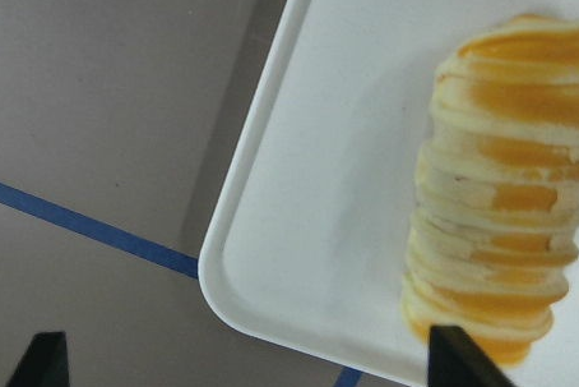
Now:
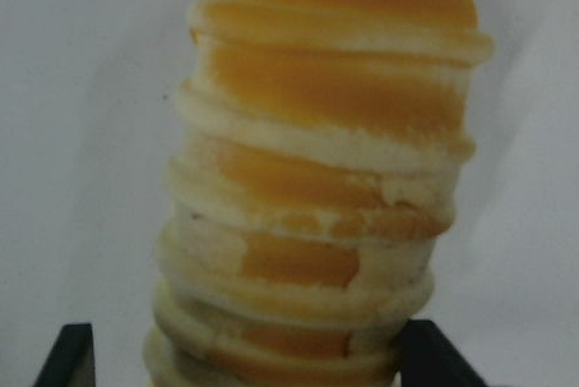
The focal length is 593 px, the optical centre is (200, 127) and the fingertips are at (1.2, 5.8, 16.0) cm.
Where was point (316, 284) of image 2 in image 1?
[534, 209]
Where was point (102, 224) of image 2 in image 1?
[359, 191]
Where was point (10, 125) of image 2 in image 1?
[301, 130]
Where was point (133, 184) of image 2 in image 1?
[380, 164]
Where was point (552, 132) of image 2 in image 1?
out of view
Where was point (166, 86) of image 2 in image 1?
[405, 102]
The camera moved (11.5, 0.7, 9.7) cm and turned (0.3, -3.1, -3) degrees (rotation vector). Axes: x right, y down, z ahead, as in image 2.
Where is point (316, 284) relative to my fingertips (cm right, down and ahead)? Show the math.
Same point in image 1: (534, 209)
Lens distortion: small
With the camera's turn undone = (534, 209) rotated by (-0.3, 3.1, 3) degrees = (573, 234)
Shift in x = 573 - 316 = 257 px
Pixels from centre = 573 - 200 = 373 px
Depth = (focal length * move right - pixels from centre * move ahead) / shift = (593 * 11.5 - 373 * 9.7) / 257 = (6819.5 - 3618.1) / 257 = 3201.4 / 257 = 12.5 cm
Right of the camera = (x - centre x) * depth / focal length = (316 - 200) * 12.5 / 593 = 2.4 cm
Down from the camera = (y - centre y) * depth / focal length = (284 - 127) * 12.5 / 593 = 3.3 cm
From the fingertips = (right, down, depth) - fingertips = (2.4, 3.3, 12.5) - (1.2, 5.8, 16.0) = (1.2, -2.5, -3.5) cm
Between the fingers? no
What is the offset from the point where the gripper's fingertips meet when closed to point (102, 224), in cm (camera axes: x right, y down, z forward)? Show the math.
Same point in image 1: (359, 191)
Lens distortion: small
With the camera's turn undone = (359, 191) rotated by (-0.3, 3.1, 3) degrees = (390, 204)
Shift in x = 390 - 102 = 288 px
Pixels from centre = 390 - 200 = 190 px
Depth = (focal length * move right - pixels from centre * move ahead) / shift = (593 * 11.5 - 190 * 9.7) / 288 = (6819.5 - 1843) / 288 = 4976.5 / 288 = 17.3 cm
Right of the camera = (x - centre x) * depth / focal length = (102 - 200) * 17.3 / 593 = -2.9 cm
Down from the camera = (y - centre y) * depth / focal length = (224 - 127) * 17.3 / 593 = 2.8 cm
From the fingertips = (right, down, depth) - fingertips = (-2.9, 2.8, 17.3) - (1.2, 5.8, 16.0) = (-4.1, -3.0, 1.3) cm
Between the fingers? no
